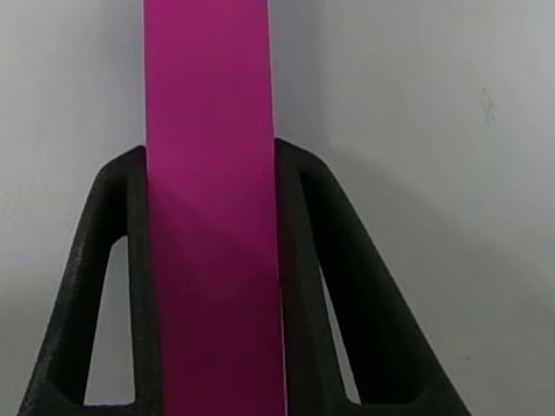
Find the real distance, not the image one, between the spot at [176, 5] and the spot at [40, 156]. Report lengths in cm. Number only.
3.3

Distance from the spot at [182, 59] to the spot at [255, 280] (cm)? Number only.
3.5

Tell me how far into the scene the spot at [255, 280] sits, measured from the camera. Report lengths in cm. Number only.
11.3

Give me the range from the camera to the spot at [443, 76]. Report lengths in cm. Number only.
13.4

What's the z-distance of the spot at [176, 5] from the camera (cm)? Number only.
11.6

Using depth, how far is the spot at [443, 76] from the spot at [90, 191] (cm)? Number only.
6.3

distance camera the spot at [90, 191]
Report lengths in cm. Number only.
12.1

